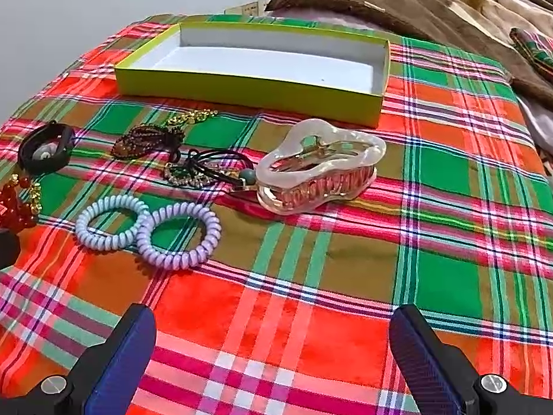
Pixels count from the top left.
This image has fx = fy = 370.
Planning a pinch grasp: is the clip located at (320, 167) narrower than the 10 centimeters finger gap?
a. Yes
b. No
a
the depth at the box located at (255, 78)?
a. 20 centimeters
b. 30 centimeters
b
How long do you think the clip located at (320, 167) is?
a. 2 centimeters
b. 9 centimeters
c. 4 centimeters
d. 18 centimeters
b
